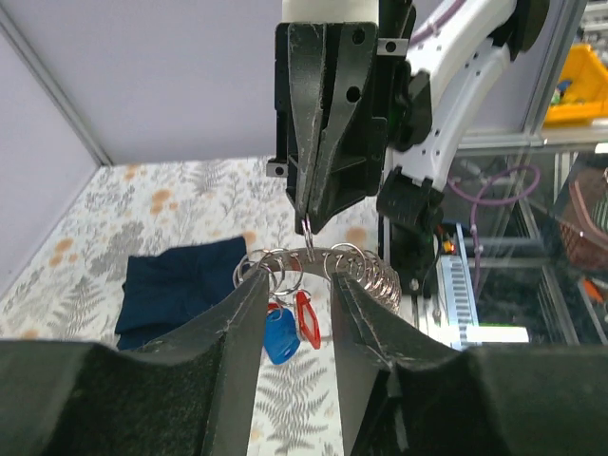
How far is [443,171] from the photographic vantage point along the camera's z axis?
49.3 cm

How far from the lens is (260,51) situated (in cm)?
72.3

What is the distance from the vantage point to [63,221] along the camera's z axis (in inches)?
32.40

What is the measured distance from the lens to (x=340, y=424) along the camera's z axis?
1.500ft

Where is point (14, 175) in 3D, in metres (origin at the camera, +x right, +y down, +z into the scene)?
(-0.600, -0.119, 0.750)

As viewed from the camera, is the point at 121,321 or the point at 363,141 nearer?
the point at 363,141

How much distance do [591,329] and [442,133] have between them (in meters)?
0.325

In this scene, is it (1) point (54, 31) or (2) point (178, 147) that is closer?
(1) point (54, 31)

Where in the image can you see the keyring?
(361, 266)

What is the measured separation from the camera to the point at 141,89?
2.682 ft

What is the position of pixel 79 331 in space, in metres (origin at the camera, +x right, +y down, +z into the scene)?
(-0.383, 0.166, 0.617)

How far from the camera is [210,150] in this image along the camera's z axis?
36.31 inches

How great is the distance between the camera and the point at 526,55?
0.658 metres

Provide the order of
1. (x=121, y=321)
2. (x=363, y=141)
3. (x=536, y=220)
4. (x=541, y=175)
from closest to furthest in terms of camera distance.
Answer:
(x=363, y=141), (x=121, y=321), (x=536, y=220), (x=541, y=175)

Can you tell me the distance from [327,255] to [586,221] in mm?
616

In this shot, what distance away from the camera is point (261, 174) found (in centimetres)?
81.0

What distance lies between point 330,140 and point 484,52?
38.3cm

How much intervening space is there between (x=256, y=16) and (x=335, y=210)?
0.610 metres
